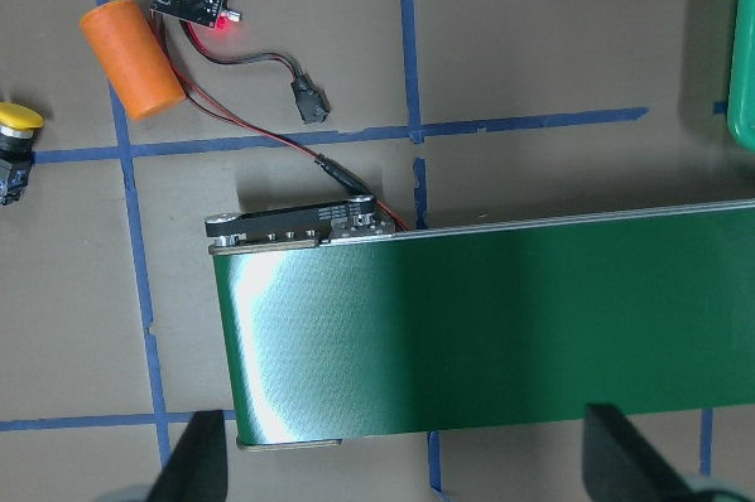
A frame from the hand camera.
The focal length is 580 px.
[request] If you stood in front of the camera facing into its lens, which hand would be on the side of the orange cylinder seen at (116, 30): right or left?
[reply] Right
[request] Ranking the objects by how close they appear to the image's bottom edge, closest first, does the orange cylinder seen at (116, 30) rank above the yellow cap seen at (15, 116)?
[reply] No
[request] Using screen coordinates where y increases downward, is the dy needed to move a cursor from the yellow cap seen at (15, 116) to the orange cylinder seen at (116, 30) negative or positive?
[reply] Negative
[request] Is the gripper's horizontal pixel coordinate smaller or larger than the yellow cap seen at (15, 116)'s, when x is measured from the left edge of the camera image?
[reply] Larger
